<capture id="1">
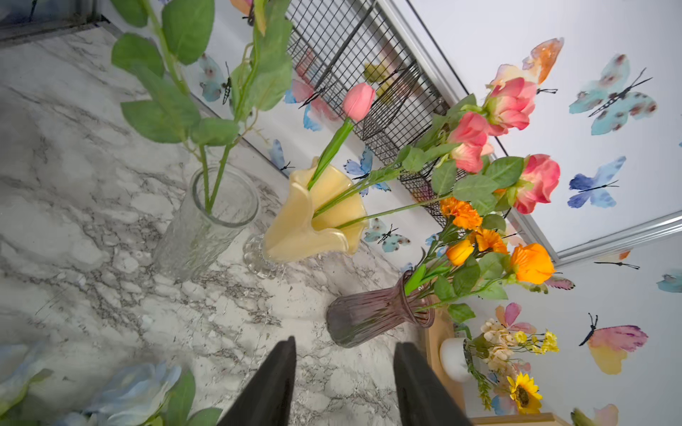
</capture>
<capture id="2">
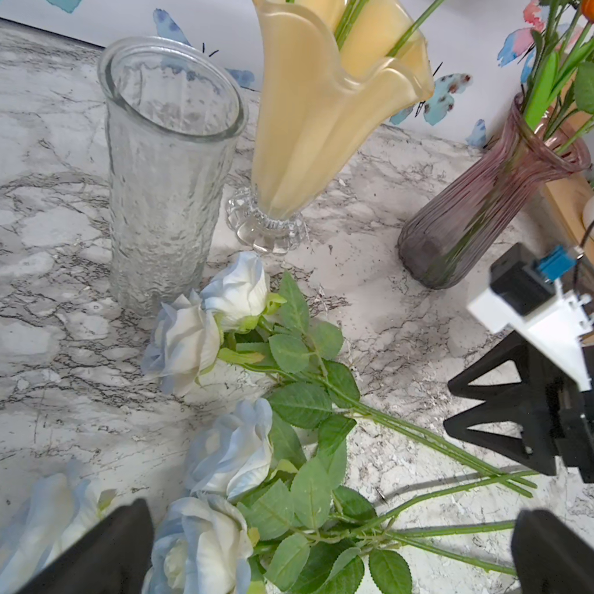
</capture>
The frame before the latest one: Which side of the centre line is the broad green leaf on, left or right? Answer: Left
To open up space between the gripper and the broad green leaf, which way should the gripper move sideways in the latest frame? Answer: Left
